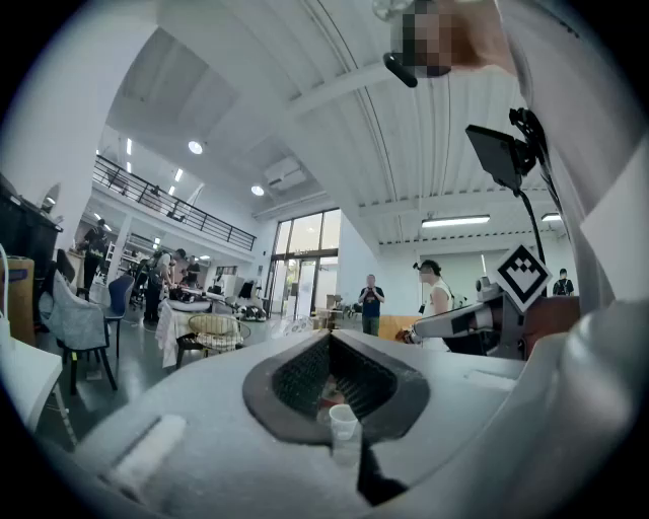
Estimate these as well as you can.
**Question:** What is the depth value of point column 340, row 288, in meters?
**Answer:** I'd estimate 4.465 m.

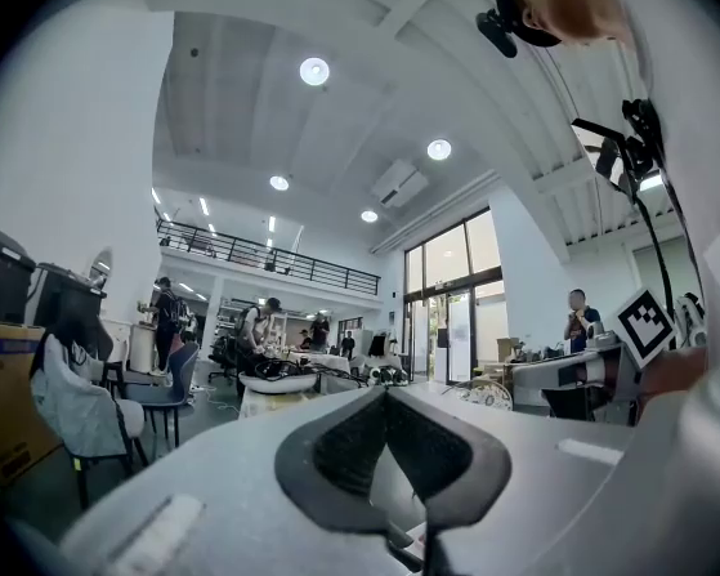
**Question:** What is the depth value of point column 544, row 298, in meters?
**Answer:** I'd estimate 2.507 m.

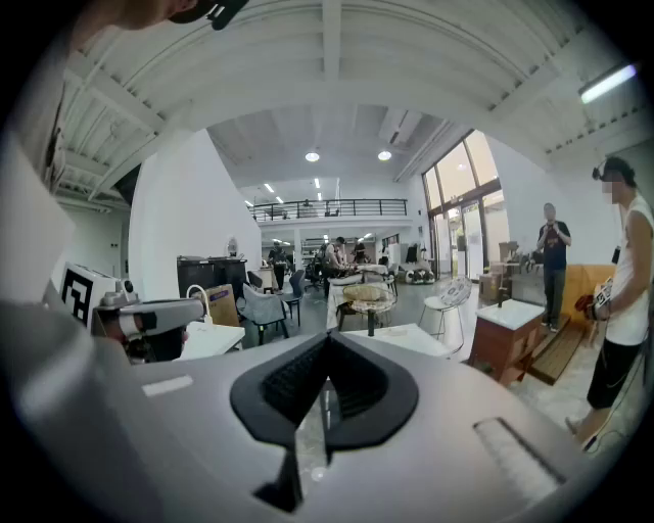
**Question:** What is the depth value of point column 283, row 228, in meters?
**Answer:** I'd estimate 6.591 m.

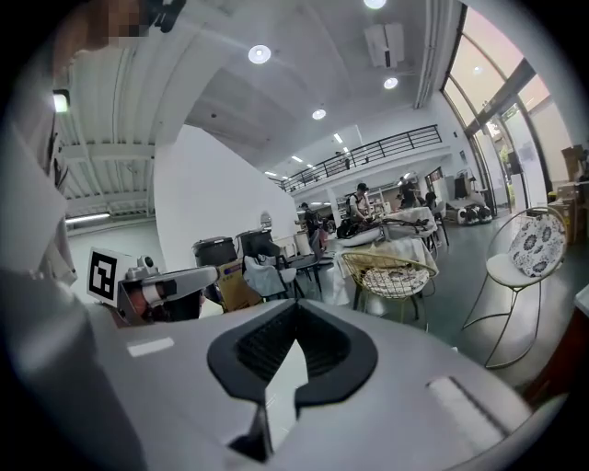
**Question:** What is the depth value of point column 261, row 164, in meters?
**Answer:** I'd estimate 7.504 m.

